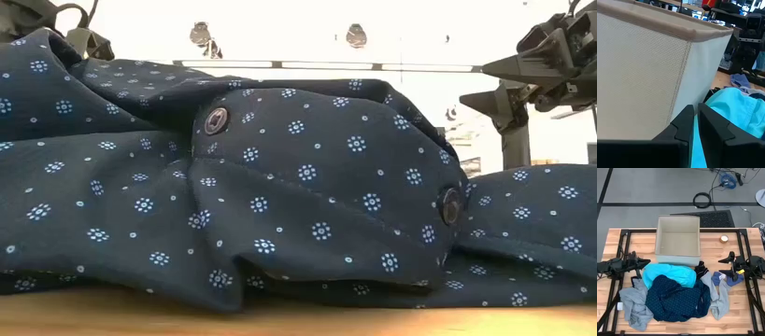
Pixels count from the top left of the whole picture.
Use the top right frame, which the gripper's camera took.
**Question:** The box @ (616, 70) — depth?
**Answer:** about 0.161 m

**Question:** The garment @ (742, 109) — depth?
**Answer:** about 0.261 m

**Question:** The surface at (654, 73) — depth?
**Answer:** about 0.146 m

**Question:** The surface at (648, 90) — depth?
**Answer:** about 0.155 m

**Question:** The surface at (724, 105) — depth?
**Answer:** about 0.242 m

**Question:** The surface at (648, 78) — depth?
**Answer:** about 0.150 m

